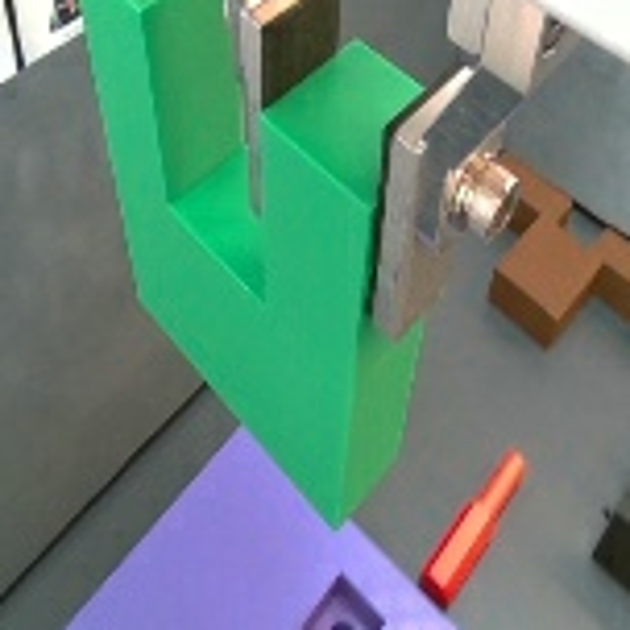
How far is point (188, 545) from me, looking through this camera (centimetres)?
37.7 cm
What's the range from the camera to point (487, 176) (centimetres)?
11.9 cm
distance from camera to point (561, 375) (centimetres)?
51.4 cm
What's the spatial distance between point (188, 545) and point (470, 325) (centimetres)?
27.6 cm
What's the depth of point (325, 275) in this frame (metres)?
0.152 m
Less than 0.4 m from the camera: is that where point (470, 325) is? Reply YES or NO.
NO
